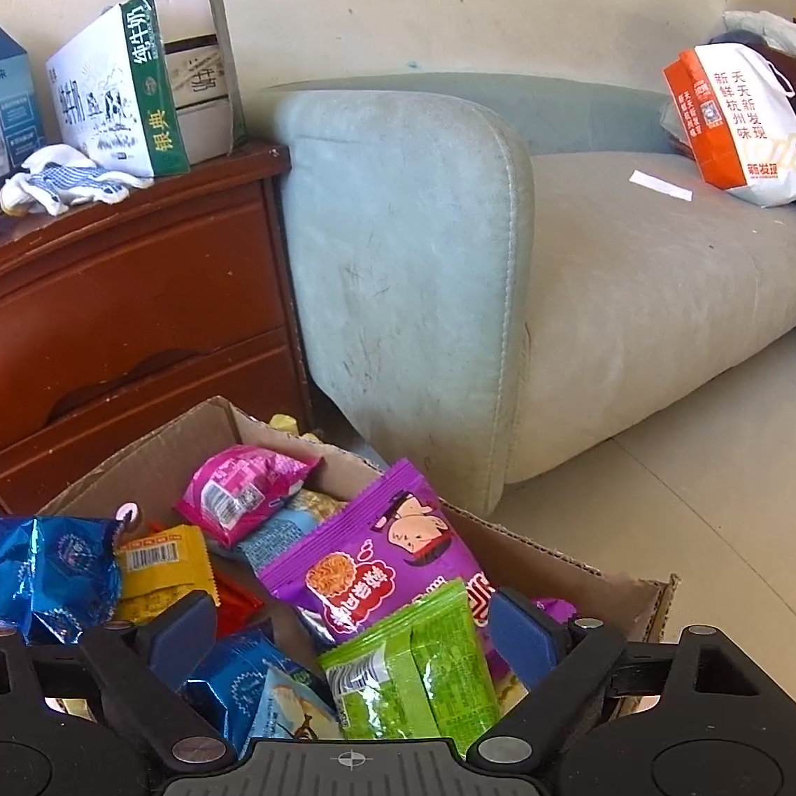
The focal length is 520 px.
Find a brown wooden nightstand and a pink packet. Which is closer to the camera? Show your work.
Brown wooden nightstand: at (87, 324), depth ≈ 49.2 cm
Pink packet: at (241, 485), depth ≈ 29.2 cm
Depths: 29.2 < 49.2
Answer: pink packet
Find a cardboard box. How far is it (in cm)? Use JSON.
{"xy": [185, 450], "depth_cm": 32.5}
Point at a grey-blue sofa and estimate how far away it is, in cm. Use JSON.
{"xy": [563, 268], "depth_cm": 44.6}
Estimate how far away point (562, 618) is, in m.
0.20
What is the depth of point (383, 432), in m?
0.55
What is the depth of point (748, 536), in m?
0.64
